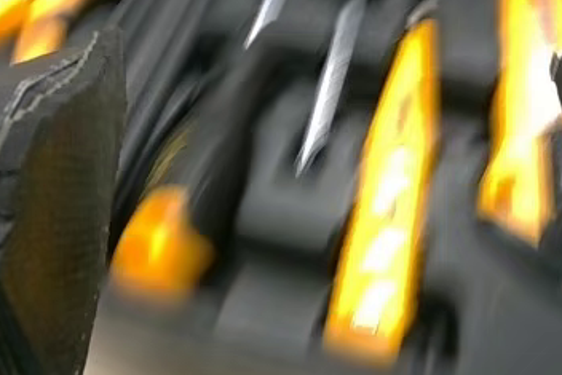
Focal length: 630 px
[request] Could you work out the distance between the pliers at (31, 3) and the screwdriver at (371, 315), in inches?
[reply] 6.1
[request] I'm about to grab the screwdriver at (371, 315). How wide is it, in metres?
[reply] 0.020
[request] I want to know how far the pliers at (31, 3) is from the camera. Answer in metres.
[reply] 0.217
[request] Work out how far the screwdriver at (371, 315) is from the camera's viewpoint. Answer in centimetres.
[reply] 15.2
